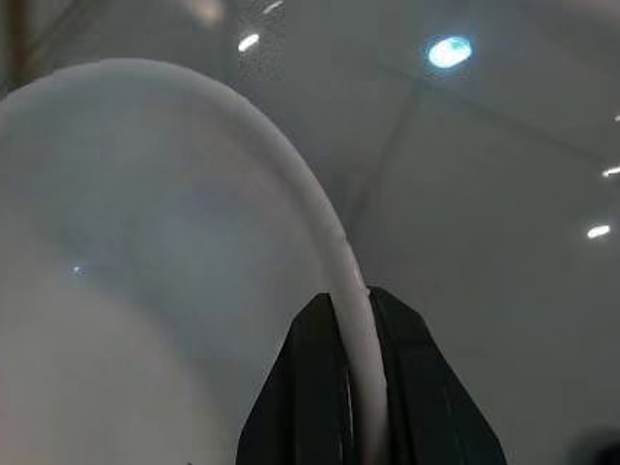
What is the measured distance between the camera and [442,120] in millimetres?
932

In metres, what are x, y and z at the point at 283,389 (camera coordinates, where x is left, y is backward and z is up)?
(0.004, -0.078, -0.021)

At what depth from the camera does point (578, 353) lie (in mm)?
873

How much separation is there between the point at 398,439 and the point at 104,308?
9.1cm

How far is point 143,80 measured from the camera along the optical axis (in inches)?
4.50

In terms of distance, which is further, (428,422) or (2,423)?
(2,423)

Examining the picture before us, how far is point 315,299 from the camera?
3.58 inches

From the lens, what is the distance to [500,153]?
3.026 ft

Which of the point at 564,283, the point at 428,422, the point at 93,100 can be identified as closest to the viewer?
the point at 428,422

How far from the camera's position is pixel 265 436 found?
0.072 m

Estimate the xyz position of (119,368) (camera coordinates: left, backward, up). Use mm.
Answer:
(46, -139, -33)

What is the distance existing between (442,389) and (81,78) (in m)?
0.092

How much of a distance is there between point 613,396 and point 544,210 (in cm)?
29.0

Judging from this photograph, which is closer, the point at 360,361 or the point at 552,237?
the point at 360,361

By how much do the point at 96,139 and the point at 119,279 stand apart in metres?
0.033

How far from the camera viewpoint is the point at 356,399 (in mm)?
78

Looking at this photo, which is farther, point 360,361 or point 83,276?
point 83,276

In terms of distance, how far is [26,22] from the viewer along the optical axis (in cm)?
75.5

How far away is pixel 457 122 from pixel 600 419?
0.491 m

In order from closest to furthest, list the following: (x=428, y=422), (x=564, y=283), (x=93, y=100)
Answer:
(x=428, y=422) < (x=93, y=100) < (x=564, y=283)

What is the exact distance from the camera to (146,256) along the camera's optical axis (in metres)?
0.134

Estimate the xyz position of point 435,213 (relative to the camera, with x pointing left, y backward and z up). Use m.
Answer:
(-0.185, -0.875, 0.029)
